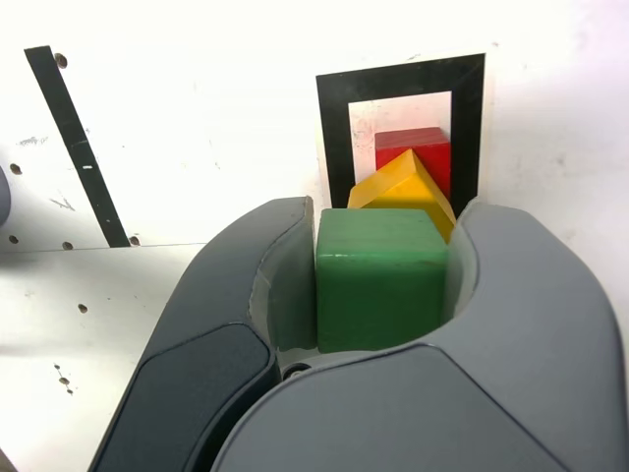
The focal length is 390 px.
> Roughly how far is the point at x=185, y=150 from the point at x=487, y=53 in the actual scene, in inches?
roughly 7.9 in
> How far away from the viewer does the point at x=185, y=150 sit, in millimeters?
roughly 267 mm
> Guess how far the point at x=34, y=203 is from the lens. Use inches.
roughly 12.1 in
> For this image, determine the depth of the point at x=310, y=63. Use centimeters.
roughly 23.0 cm
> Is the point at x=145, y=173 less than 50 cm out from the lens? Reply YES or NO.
YES
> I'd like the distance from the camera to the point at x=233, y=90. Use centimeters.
roughly 24.4 cm
